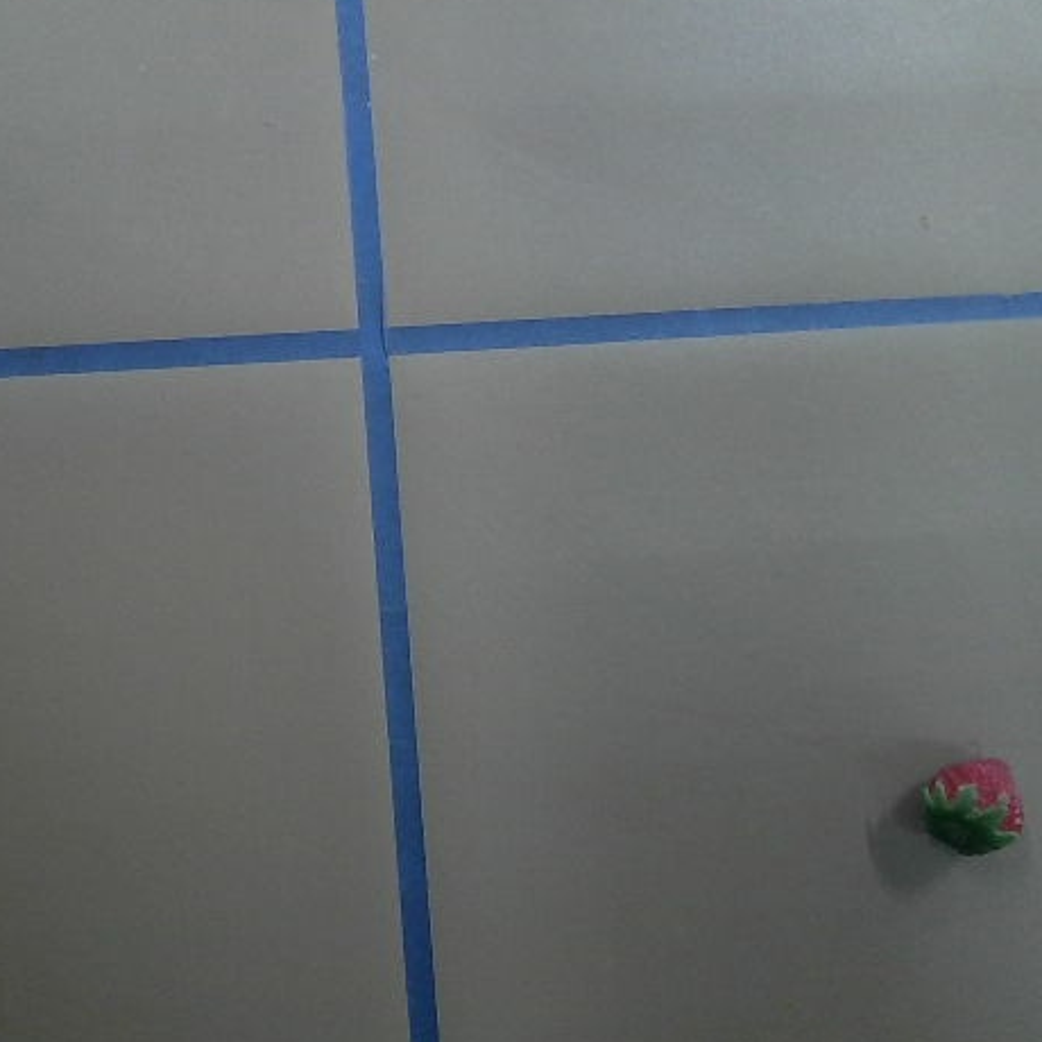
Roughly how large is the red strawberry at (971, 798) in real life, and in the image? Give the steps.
Real span ≈ 3.0 cm
Endpoints: (965, 762), (982, 853)
Apparent span = sqrt((982 - 965)^2 + (853 - 762)^2) = 93 px
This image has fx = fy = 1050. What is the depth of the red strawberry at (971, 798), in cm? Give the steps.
Depth = focal length * real span / apparent span = 1050 * 3.0 / 93 = 33.9 cm
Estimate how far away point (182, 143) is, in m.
0.36
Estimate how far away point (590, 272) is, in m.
0.37
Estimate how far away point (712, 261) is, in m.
0.38
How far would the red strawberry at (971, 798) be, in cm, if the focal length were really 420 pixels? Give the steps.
Depth = focal length * real span / apparent span = 420 * 3.0 / 93 = 13.5 cm
